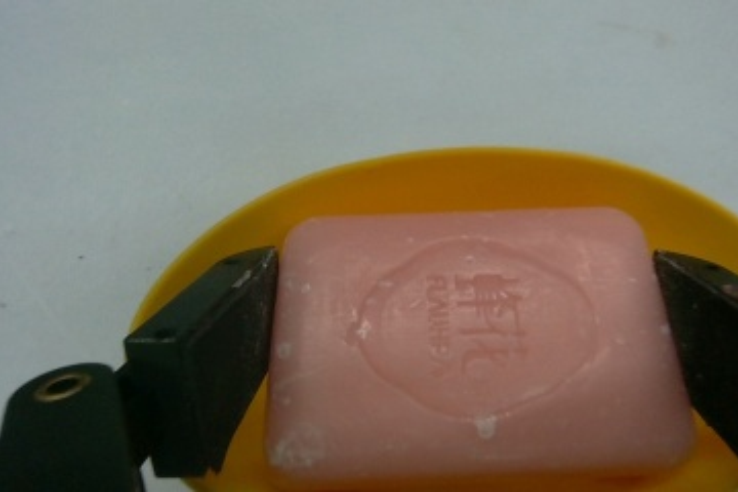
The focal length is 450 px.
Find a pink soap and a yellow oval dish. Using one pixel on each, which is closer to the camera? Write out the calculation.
Pink soap: at (474, 361), depth ≈ 7.0 cm
Yellow oval dish: at (458, 179), depth ≈ 10.1 cm
Depths: 7.0 < 10.1
Closer: pink soap
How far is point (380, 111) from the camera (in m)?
0.173
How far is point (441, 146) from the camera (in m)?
0.166
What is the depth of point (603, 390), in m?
0.069
